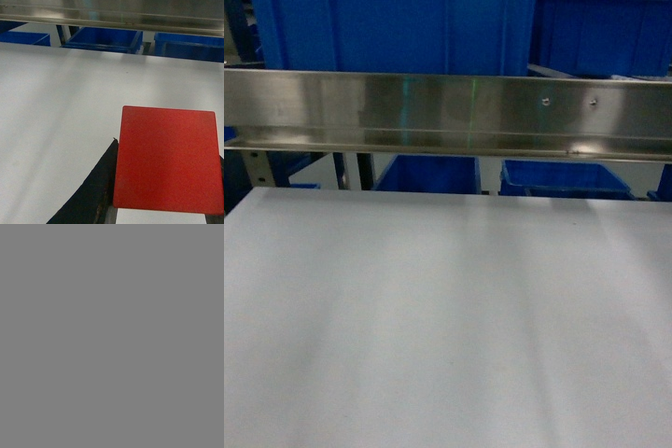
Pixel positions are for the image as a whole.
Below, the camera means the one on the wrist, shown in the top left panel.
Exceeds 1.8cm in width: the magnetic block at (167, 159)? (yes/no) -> yes
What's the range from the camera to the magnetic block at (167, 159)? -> 2.9in from the camera.
